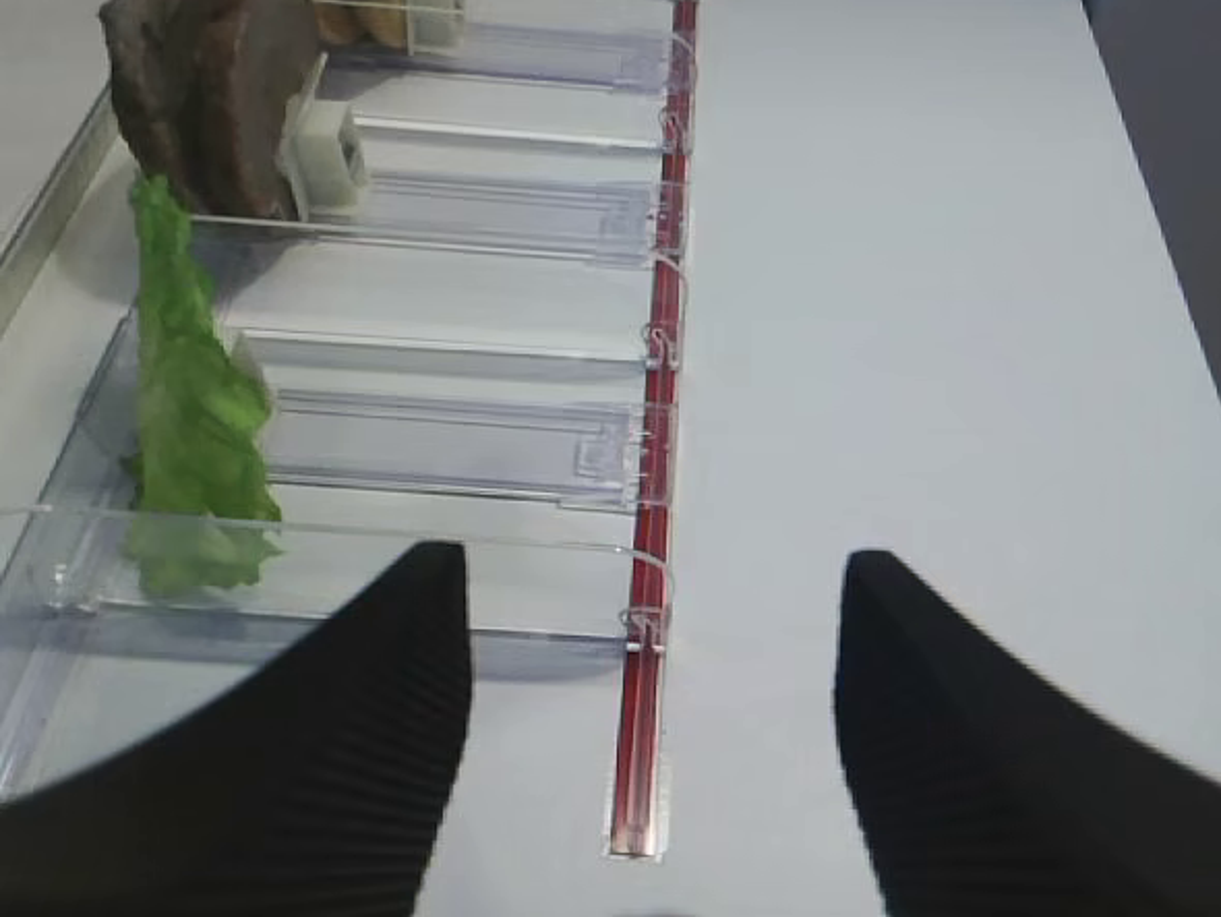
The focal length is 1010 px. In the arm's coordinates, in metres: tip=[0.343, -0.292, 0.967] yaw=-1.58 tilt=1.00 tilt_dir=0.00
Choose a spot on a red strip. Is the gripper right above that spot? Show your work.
Red strip: at (642, 694)
Spot straight below the gripper: (672, 872)
Gap right in the picture ≈ -0.008 m
Gap up in the picture ≈ 0.046 m
Picture right, in the arm's axes = (cos(yaw), sin(yaw)) = (cos(-1.58), sin(-1.58)) = (-0.009, -1.000)
Picture up, in the arm's axes = (-sin(yaw), cos(yaw)) = (1.000, -0.009)
Move = gap right × picture right + gap up × picture up = -0.008 × (-0.009, -1.000) + 0.046 × (1.000, -0.009) = (0.046, 0.008) m
Goal = tip + move = (0.343, -0.292) + (0.046, 0.008) = (0.389, -0.284) m
Length of the move = √(0.046² + 0.008²) = 0.047 m
Lined up (within 0.02 m)? 0.047 ≥ 0.02, so no
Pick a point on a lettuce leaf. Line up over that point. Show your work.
Lettuce leaf: at (203, 404)
Spot straight below the gripper: (672, 872)
Gap right in the picture ≈ -0.114 m
Gap up in the picture ≈ 0.091 m
Picture right, in the arm's axes = (cos(yaw), sin(yaw)) = (cos(-1.58), sin(-1.58)) = (-0.009, -1.000)
Picture up, in the arm's axes = (-sin(yaw), cos(yaw)) = (1.000, -0.009)
Move = gap right × picture right + gap up × picture up = -0.114 × (-0.009, -1.000) + 0.091 × (1.000, -0.009) = (0.092, 0.113) m
Goal = tip + move = (0.343, -0.292) + (0.092, 0.113) = (0.435, -0.179) m
Length of the move = √(0.092² + 0.113²) = 0.146 m
Already lined up (within 0.02 m)? 0.146 ≥ 0.02, so no
